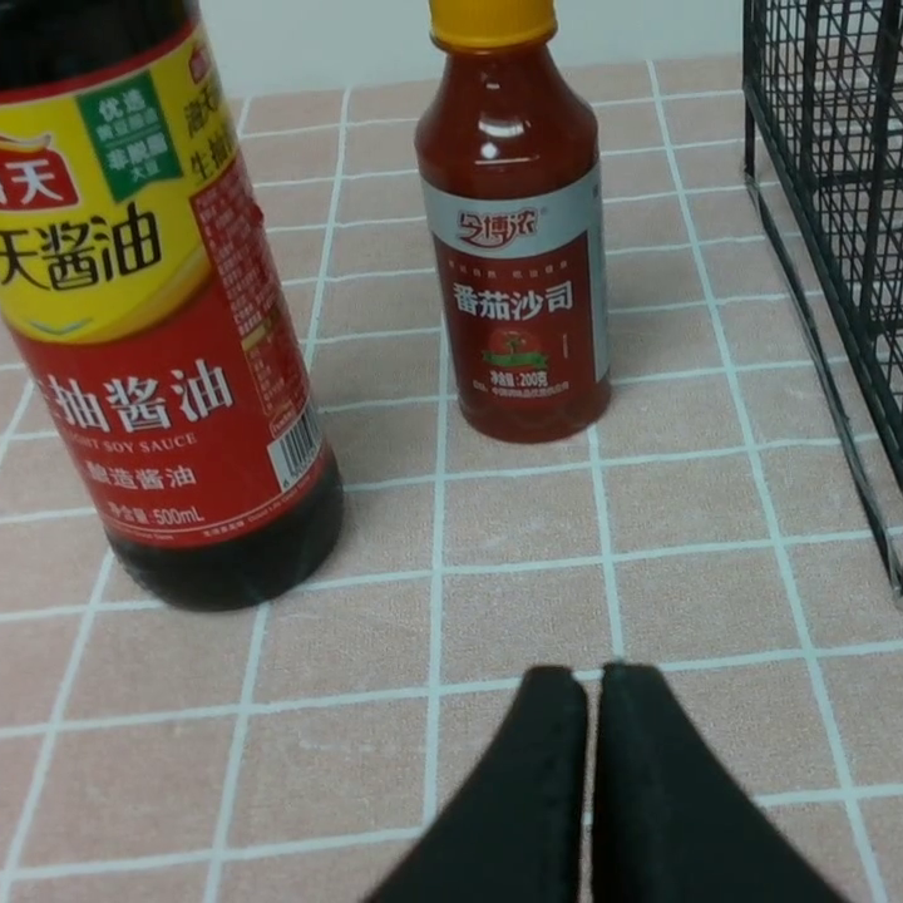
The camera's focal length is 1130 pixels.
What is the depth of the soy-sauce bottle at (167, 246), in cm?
24.0
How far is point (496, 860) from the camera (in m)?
0.08
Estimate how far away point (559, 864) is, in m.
0.08
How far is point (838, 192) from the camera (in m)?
0.38
